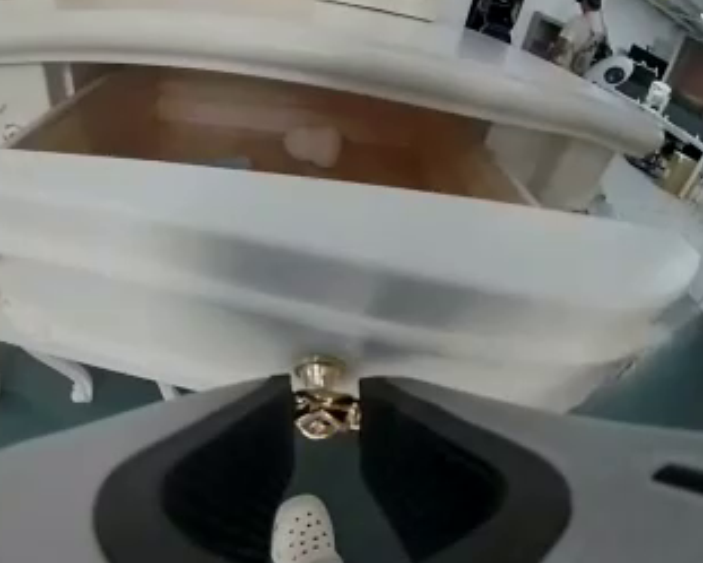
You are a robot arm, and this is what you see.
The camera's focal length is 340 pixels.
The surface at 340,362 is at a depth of 0.12 metres.
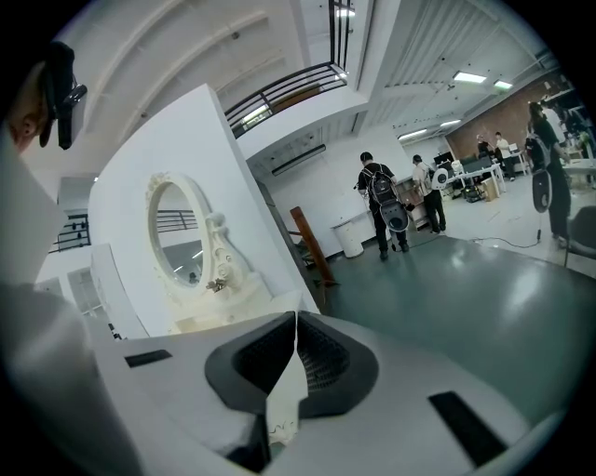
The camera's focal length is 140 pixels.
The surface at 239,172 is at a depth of 0.51 metres.
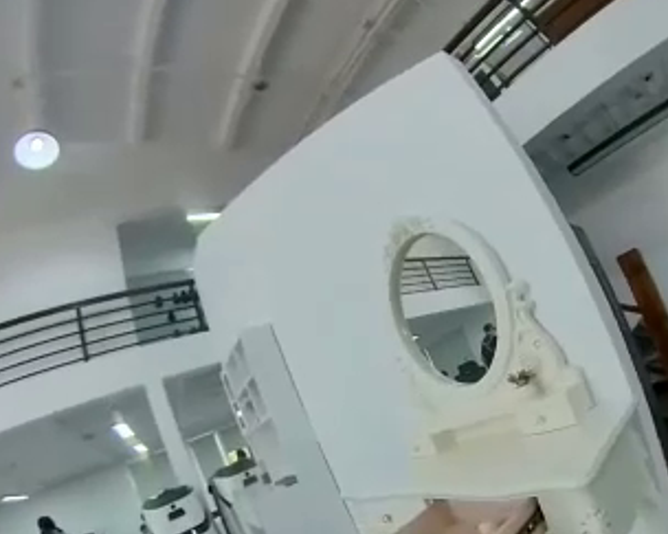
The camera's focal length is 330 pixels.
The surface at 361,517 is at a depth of 0.90 metres.
